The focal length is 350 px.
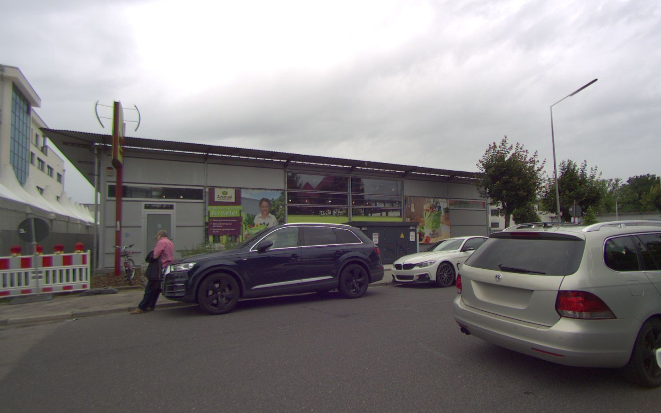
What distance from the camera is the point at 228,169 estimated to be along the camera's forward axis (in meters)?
16.1

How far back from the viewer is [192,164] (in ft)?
50.5

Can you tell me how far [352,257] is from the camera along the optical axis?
26.5ft

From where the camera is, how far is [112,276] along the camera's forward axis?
430 inches

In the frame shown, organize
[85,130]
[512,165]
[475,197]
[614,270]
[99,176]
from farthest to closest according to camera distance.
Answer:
[475,197]
[512,165]
[99,176]
[85,130]
[614,270]

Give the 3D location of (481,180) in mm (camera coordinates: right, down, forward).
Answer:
(8974, -1490, 20762)

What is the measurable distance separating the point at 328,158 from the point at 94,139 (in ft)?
32.5

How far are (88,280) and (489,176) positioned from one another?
19.5 meters

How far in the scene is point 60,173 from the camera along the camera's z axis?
54.0 meters

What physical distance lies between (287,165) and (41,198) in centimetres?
2030

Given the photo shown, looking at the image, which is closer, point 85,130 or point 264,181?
point 85,130

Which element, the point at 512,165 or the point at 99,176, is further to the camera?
the point at 512,165

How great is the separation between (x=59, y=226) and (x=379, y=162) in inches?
795

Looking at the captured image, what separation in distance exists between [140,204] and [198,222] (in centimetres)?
233

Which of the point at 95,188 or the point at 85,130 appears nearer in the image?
the point at 85,130

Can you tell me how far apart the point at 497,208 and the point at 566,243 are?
1872cm

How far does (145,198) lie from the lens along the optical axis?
14.4 metres

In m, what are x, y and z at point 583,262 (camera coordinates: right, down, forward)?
(3.23, 0.68, 4.43)

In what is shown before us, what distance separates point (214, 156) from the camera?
15863 mm

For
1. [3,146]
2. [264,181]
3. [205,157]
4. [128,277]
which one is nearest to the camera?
[128,277]

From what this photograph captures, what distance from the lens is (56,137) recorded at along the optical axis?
13.1 m

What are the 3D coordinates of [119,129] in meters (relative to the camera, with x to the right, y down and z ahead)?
(-6.56, -2.29, 10.99)

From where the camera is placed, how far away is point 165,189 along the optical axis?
584 inches
